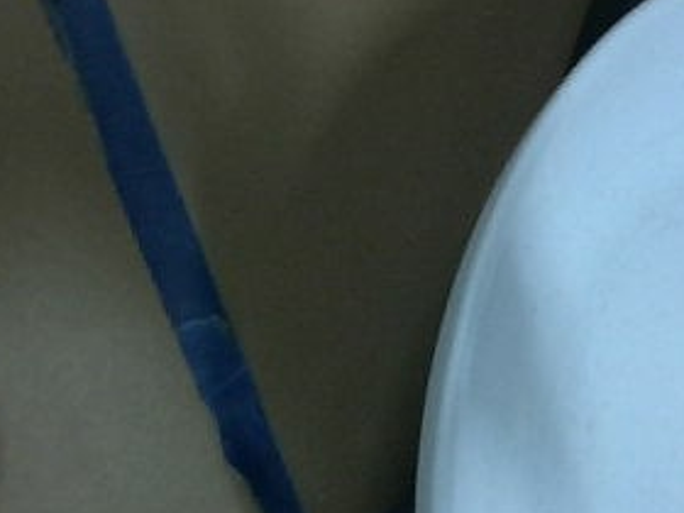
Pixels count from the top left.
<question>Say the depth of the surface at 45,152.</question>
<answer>18.8 cm</answer>
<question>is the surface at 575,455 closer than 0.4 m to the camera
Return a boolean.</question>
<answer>true</answer>
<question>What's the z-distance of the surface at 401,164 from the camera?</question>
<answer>21.5 cm</answer>
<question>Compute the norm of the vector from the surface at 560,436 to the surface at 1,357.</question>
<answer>10.0 cm</answer>
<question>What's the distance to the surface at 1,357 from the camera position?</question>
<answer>19.0 cm</answer>
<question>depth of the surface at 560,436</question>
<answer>20.7 cm</answer>
